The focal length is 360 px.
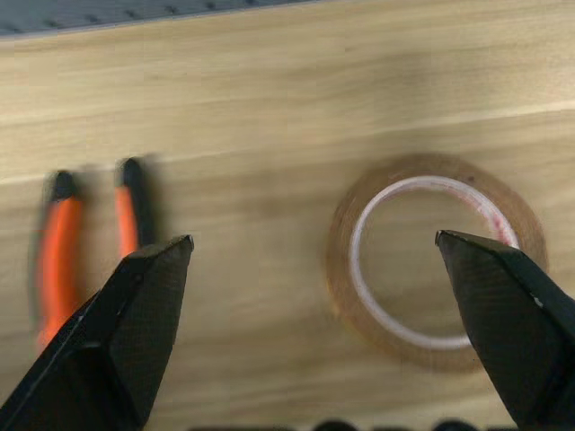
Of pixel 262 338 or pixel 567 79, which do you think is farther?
pixel 567 79

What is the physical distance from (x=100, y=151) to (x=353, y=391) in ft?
0.568

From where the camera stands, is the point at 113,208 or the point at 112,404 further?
the point at 113,208

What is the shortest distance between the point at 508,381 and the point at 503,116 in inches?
6.29

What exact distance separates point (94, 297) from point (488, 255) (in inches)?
3.39

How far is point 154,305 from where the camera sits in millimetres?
75

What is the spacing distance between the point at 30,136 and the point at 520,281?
228mm

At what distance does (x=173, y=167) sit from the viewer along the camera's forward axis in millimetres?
184

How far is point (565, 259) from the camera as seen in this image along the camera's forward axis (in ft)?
0.538

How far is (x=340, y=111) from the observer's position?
0.624ft

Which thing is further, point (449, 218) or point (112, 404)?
point (449, 218)

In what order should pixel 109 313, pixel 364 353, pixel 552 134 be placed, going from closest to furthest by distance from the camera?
pixel 109 313, pixel 364 353, pixel 552 134

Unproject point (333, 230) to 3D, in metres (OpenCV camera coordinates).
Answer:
(0.024, 0.007, 0.170)

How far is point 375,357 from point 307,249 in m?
0.056

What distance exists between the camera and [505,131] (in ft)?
0.602

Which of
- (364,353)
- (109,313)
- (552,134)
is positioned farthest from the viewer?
(552,134)

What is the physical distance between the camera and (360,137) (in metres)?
0.184

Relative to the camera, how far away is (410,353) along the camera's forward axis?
0.501ft

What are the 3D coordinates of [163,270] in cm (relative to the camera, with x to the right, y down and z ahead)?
(-2.7, 1.3, 8.1)

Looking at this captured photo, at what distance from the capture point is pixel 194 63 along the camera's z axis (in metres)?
0.205

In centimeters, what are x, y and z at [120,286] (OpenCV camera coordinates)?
(-3.2, 1.4, 6.9)

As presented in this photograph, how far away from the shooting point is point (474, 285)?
8.5 centimetres

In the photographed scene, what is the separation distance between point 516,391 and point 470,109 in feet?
0.518
